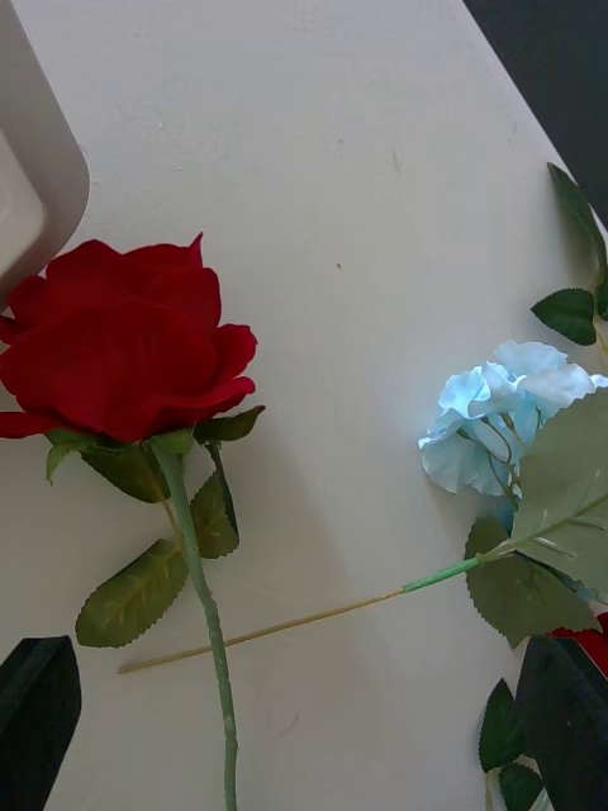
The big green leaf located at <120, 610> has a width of 3 cm.
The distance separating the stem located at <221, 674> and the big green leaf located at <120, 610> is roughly 7 cm.
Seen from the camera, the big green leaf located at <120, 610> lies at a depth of 21 cm.
